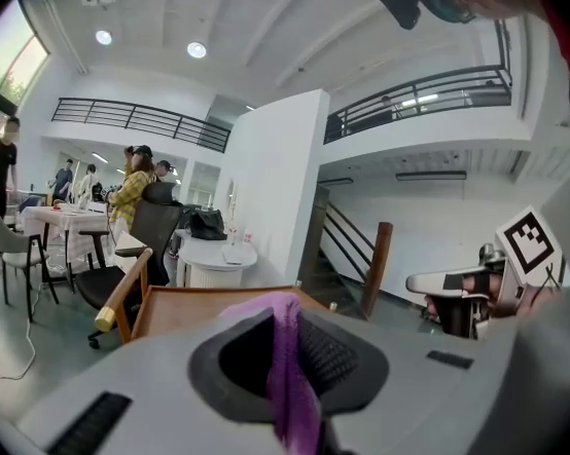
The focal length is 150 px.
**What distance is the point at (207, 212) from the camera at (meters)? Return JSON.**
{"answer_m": 1.218}

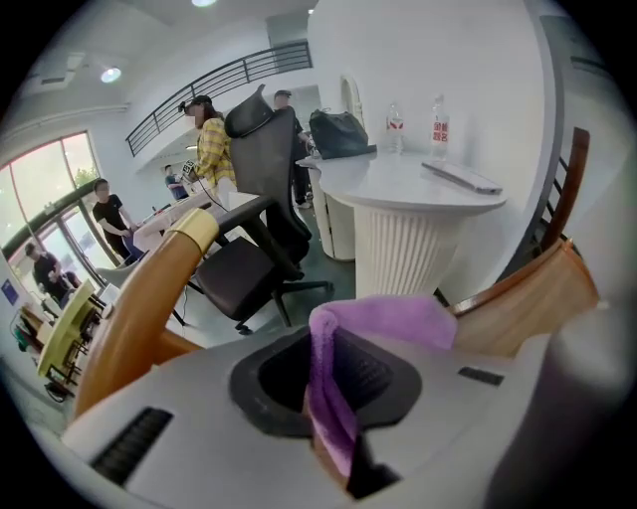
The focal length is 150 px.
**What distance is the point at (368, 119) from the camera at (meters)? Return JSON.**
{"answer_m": 0.986}

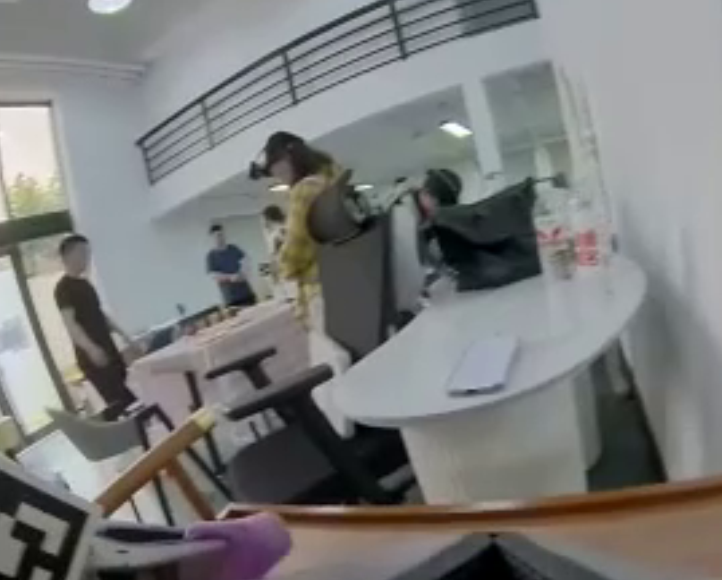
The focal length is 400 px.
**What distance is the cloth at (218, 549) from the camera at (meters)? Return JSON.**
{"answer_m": 0.261}

